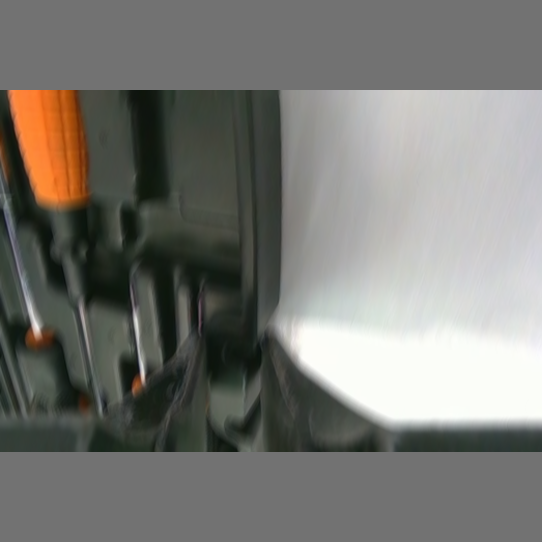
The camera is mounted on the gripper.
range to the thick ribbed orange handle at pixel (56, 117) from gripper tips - 3.7 inches
